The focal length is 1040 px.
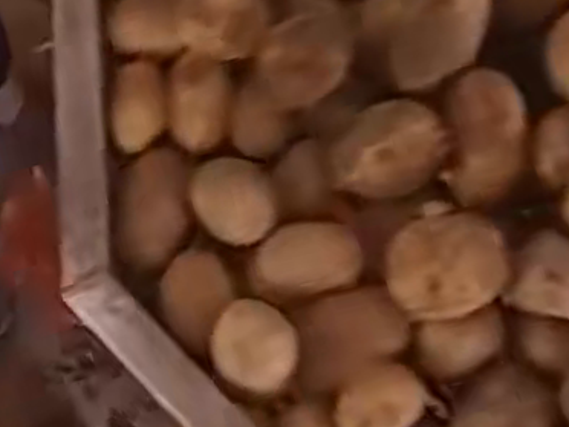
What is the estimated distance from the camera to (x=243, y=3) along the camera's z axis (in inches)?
23.22

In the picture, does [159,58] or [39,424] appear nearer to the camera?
[159,58]

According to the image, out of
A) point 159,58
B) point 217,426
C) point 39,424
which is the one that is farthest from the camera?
point 39,424

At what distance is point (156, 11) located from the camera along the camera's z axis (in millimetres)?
636

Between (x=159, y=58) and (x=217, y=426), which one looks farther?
(x=159, y=58)

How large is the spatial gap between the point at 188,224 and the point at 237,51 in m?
0.104

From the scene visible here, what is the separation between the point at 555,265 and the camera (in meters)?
0.538

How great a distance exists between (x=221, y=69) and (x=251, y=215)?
3.59 inches

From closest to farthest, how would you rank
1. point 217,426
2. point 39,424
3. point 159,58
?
point 217,426 → point 159,58 → point 39,424

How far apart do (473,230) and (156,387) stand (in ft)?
0.596

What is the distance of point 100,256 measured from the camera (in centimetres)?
57.6

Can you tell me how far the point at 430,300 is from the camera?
546mm

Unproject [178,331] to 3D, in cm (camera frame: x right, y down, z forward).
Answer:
(-6.0, 6.6, 59.1)

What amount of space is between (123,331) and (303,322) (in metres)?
0.098

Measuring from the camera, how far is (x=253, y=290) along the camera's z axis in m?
0.604

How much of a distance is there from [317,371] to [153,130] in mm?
167

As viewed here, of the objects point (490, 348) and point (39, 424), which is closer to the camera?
point (490, 348)

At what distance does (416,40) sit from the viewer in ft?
1.893

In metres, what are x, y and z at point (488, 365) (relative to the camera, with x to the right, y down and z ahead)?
(0.103, 0.076, 0.564)

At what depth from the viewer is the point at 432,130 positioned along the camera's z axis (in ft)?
1.856

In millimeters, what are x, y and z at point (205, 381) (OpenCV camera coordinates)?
(-42, 87, 556)

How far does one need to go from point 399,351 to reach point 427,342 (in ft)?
0.050

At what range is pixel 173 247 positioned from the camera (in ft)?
1.972
